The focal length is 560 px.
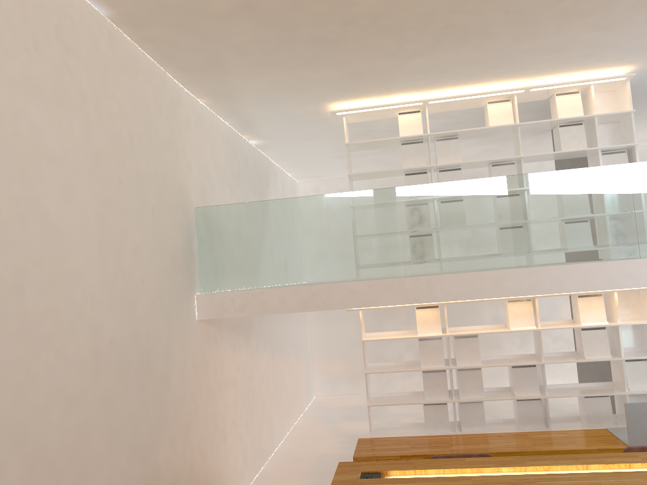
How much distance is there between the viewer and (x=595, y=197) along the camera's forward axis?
450 centimetres

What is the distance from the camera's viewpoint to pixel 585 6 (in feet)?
13.5

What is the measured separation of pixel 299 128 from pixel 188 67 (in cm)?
220

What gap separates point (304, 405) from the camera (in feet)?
29.7

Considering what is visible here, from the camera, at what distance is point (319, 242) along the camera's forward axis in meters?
4.81

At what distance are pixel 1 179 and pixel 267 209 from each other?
2499 millimetres

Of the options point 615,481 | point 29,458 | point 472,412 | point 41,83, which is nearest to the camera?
point 615,481

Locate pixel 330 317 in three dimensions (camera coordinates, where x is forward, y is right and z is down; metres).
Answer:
(10.02, 0.12, 1.34)

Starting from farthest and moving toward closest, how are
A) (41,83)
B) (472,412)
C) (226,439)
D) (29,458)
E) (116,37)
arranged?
(472,412), (226,439), (116,37), (41,83), (29,458)

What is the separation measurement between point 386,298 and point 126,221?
211 cm

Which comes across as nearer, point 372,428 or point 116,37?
point 116,37

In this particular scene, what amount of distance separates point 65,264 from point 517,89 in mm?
4476

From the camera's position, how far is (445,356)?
9.69 m

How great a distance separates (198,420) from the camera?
4.66 metres

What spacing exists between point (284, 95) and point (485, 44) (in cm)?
190

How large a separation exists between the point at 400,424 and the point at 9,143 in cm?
473

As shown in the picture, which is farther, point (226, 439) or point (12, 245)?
point (226, 439)

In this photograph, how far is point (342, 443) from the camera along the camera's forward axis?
7077mm

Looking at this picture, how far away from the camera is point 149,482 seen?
3.74 m

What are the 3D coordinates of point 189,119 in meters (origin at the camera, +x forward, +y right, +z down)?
(5.07, -1.21, -1.11)

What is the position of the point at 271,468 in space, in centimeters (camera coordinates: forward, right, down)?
(633, -59, 256)

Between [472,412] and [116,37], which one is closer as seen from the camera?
[116,37]

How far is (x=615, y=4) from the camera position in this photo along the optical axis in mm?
4102
